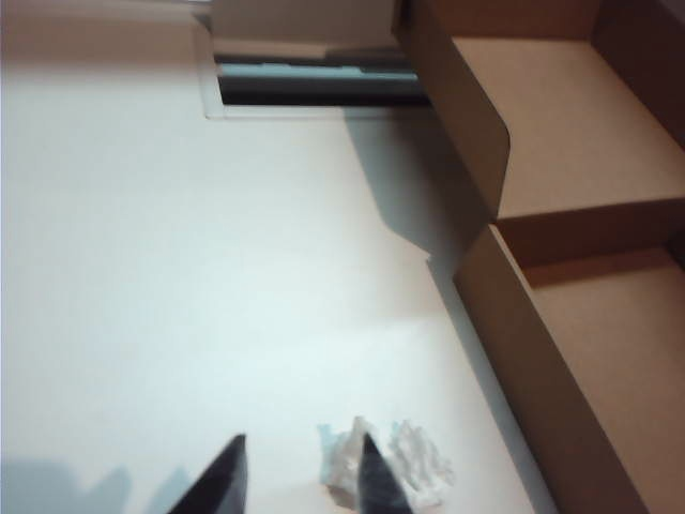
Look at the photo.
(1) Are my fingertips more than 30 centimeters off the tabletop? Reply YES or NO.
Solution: NO.
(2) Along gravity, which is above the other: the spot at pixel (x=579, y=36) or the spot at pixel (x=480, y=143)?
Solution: The spot at pixel (x=480, y=143).
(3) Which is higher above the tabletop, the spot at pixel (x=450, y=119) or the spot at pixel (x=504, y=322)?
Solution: The spot at pixel (x=450, y=119).
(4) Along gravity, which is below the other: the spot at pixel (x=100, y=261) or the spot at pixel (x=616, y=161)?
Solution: The spot at pixel (x=100, y=261).
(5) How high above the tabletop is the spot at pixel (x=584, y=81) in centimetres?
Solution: 6.0 centimeters.
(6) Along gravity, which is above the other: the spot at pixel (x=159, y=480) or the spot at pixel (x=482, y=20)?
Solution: The spot at pixel (x=482, y=20).
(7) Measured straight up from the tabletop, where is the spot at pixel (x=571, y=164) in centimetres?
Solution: 6.0 centimeters.
